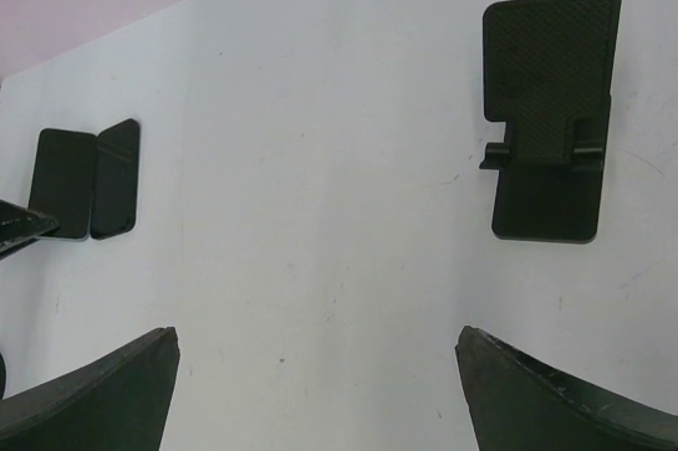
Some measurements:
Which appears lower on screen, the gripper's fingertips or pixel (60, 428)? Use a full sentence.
In the frame, pixel (60, 428) appears lower than the gripper's fingertips.
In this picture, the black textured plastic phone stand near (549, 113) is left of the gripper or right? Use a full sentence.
The black textured plastic phone stand near (549, 113) lies to the gripper's right.
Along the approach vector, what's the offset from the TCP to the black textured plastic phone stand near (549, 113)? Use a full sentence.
Only counting the approach direction, the black textured plastic phone stand near (549, 113) is forward of the fingertip plane by 17.4 centimetres.
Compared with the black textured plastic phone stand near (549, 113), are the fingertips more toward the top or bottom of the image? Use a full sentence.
The fingertips are nearer the bottom of the image than the black textured plastic phone stand near (549, 113).
